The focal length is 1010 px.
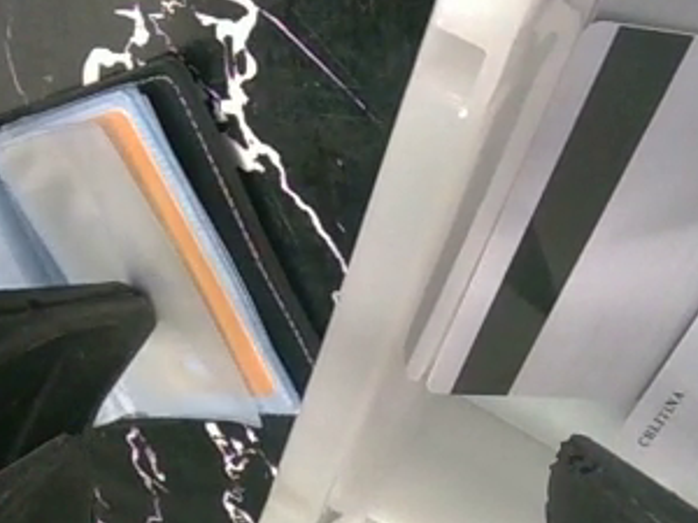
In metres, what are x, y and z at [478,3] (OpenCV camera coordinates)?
(0.014, -0.028, 0.113)

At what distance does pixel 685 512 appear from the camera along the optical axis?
0.359 feet

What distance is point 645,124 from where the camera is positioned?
166 mm

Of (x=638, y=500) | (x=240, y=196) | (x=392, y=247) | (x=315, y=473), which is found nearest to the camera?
(x=638, y=500)

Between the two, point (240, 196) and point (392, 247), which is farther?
point (240, 196)

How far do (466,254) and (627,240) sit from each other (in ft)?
0.12

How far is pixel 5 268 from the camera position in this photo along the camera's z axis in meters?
0.30

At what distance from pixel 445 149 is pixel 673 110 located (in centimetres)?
5.7

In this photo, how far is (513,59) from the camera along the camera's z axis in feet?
0.39

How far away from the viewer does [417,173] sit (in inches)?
5.07

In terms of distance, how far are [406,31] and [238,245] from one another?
0.07 metres

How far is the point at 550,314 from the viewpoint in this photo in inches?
7.66

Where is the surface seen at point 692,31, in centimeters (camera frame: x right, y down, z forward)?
(5.2, -3.5, 15.6)

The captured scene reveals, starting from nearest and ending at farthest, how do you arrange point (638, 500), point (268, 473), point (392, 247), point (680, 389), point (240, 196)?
point (638, 500)
point (392, 247)
point (680, 389)
point (240, 196)
point (268, 473)

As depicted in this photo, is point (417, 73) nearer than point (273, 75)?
Yes

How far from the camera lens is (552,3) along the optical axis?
0.12 metres

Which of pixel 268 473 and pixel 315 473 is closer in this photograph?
pixel 315 473

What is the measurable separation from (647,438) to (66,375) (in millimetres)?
140

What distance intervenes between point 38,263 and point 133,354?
4.2 cm

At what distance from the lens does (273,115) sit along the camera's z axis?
0.771 feet

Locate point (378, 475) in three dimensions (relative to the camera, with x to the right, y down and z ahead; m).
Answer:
(0.006, 0.045, 0.208)

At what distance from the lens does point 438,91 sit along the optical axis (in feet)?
0.40

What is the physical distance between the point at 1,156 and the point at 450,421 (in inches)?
5.55
